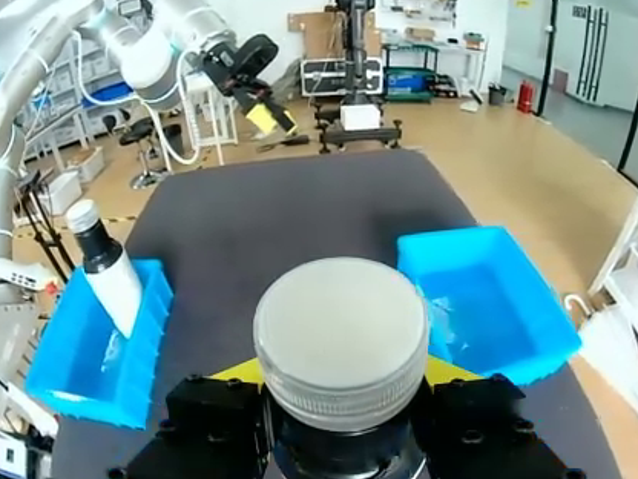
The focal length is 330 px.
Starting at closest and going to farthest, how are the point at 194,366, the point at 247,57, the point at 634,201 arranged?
the point at 194,366
the point at 247,57
the point at 634,201

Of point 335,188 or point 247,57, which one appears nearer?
point 247,57

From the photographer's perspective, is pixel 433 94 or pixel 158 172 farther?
pixel 433 94

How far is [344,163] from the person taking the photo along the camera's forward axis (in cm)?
75.9

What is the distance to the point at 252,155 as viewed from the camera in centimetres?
261.9

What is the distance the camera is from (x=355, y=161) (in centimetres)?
76.2

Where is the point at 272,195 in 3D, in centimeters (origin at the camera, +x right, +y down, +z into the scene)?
(-9.7, -8.9, 65.9)

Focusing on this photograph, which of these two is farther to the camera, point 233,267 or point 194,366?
point 233,267

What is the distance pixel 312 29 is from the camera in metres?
3.413

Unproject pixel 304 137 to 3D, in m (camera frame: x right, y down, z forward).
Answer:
(-0.145, -0.915, 2.826)

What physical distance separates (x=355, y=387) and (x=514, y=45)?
17.335 feet

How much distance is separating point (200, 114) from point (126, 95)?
1.303 metres

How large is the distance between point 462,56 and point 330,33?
6.441ft

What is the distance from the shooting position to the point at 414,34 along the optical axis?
3602mm

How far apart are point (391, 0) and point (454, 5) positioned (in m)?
0.934

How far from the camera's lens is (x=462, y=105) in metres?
3.521

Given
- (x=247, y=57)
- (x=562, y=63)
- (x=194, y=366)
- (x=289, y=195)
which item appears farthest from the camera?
(x=562, y=63)

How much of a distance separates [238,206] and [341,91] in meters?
3.187

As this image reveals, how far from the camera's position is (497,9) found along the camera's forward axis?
3.360 metres

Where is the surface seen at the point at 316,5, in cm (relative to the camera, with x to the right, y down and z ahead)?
(-13.2, -298.1, 336.9)

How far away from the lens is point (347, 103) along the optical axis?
8.384 feet

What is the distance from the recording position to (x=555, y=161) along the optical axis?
238.4 centimetres

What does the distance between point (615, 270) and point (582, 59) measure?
2977 mm
